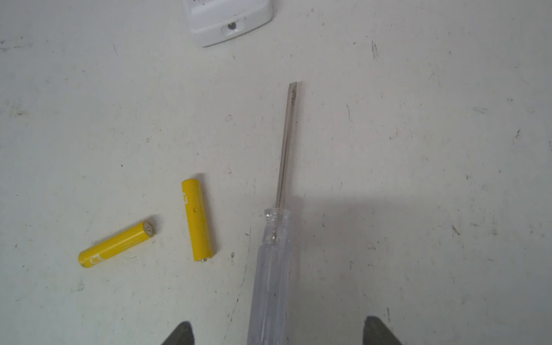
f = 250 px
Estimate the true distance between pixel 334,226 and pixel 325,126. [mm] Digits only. 54
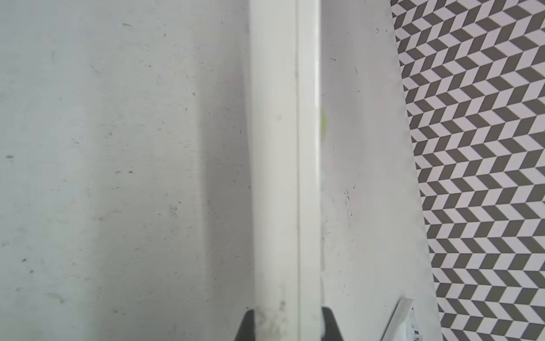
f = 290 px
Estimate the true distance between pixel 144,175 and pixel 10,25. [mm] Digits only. 81
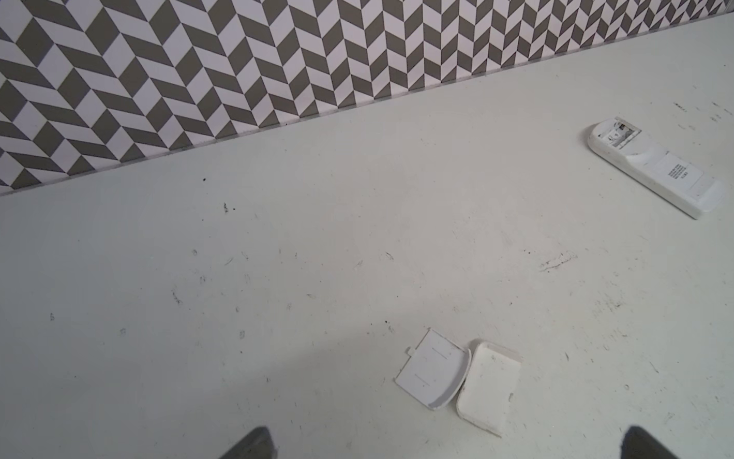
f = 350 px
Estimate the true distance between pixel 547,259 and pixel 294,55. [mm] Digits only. 351
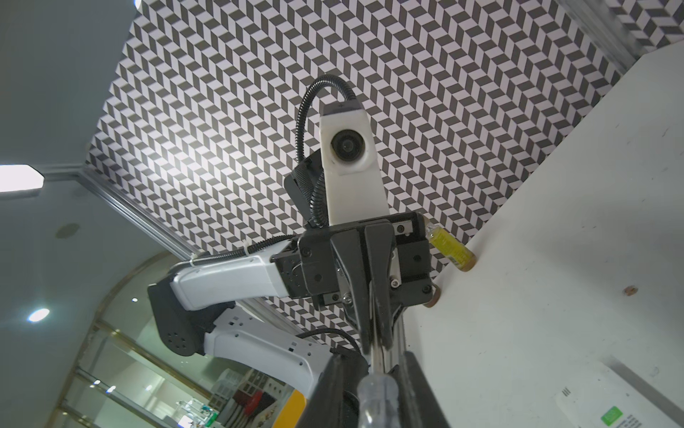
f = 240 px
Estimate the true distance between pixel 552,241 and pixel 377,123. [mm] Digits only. 407
